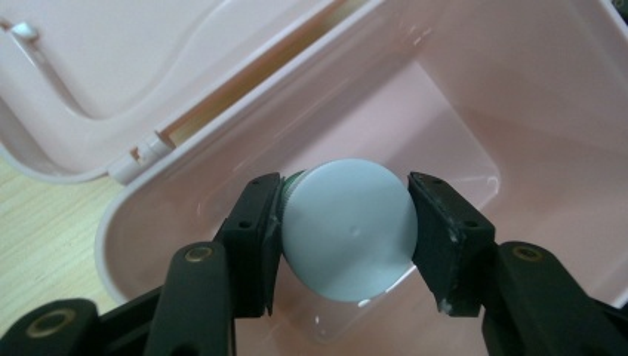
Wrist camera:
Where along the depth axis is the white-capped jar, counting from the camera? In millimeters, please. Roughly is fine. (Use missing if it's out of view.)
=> 77 millimetres.
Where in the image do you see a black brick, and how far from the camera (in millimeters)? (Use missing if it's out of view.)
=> missing
